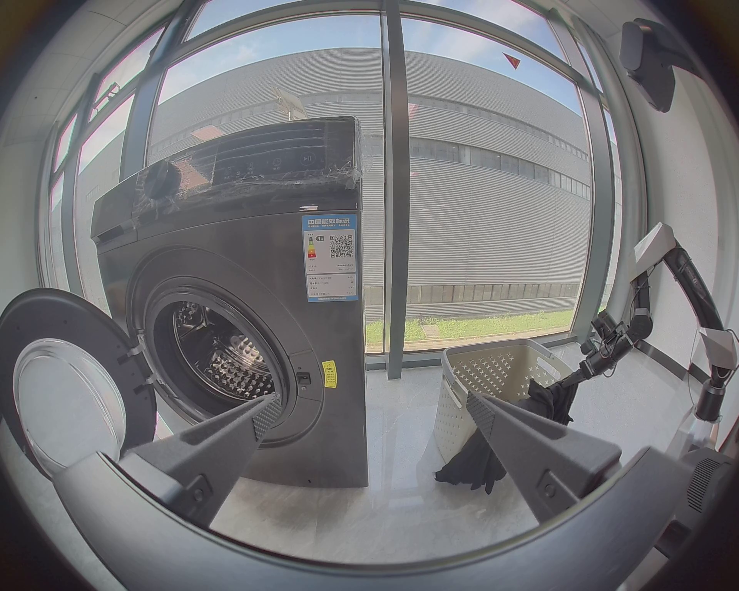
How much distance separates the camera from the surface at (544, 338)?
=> 112.8 cm.
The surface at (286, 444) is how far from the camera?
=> 36.5 cm.
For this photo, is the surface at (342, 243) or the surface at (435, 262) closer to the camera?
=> The surface at (342, 243).
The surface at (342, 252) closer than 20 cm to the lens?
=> Nope.
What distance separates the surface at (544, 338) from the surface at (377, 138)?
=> 162.0 cm.
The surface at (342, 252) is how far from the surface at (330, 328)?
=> 10.8 cm.
